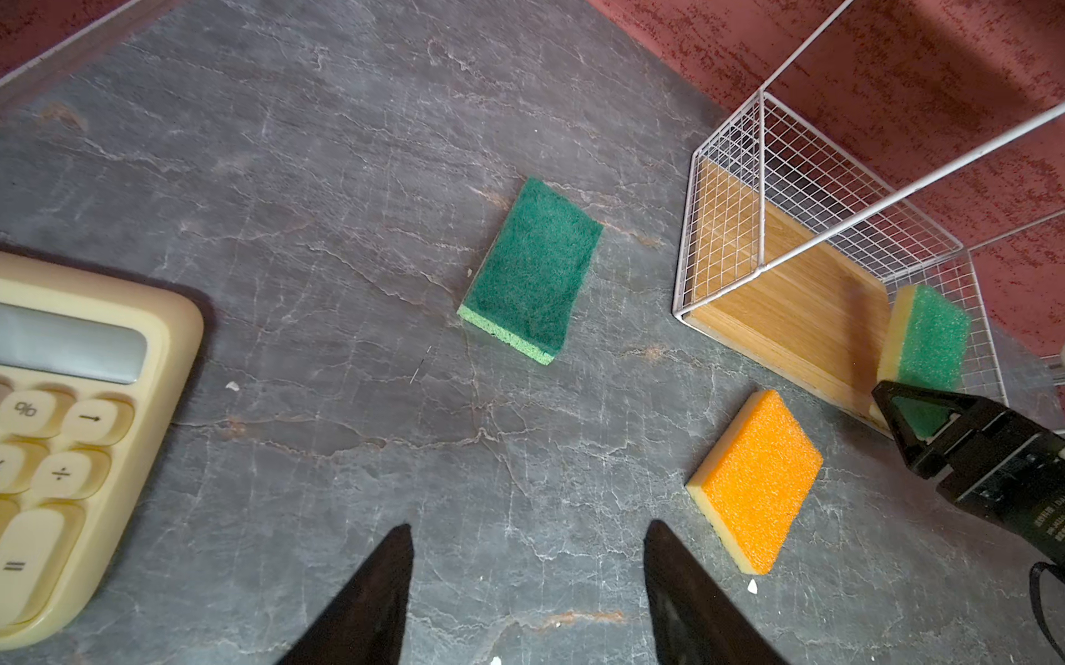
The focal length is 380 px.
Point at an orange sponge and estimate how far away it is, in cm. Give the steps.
Position in the image: (752, 481)
Opposite edges: (713, 448), (798, 510)
Size in the image = sqrt((798 - 713)**2 + (510 - 448)**2) = 105 px
Actual size ~ 7.6 cm
Depth = focal length * actual size / size in the image = 380 * 7.6 / 105 = 27.5 cm
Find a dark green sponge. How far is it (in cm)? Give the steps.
Position in the image: (530, 275)
Opposite edges: (492, 246), (577, 291)
Size in the image = sqrt((577 - 492)**2 + (291 - 246)**2) = 96 px
Actual size ~ 6.5 cm
Depth = focal length * actual size / size in the image = 380 * 6.5 / 96 = 25.7 cm
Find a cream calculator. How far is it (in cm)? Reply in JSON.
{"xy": [97, 338], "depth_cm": 15.8}
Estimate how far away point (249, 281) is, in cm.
20.7
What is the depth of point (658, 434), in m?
0.28
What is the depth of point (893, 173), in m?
0.48
